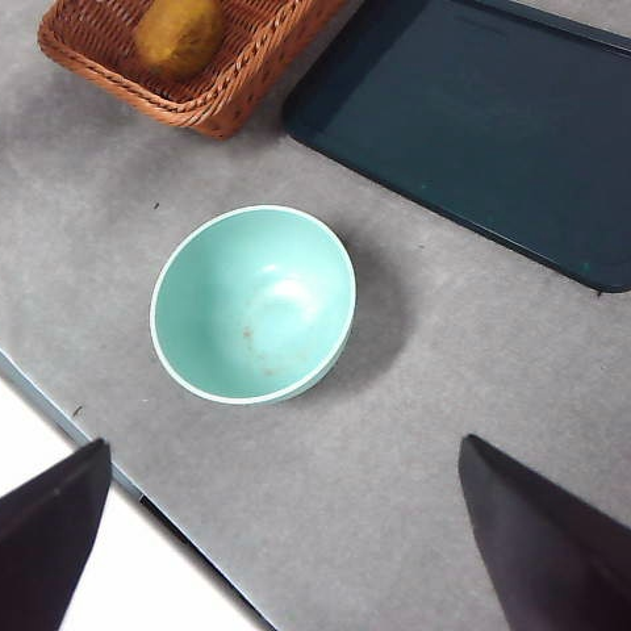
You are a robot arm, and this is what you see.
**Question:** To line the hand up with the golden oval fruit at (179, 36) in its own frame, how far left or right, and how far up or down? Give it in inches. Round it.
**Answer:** Left 3 in, up 4 in

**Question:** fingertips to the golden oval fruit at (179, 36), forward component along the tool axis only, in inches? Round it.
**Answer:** 14 in

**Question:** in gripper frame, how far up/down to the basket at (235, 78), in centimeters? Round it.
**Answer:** Up 8 cm

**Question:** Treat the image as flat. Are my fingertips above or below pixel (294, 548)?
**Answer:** Above

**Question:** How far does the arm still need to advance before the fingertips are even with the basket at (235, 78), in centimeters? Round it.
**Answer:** 31 cm

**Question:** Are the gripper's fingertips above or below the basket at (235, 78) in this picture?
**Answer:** Below

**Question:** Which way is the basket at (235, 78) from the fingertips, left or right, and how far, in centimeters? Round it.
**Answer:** Left 3 cm

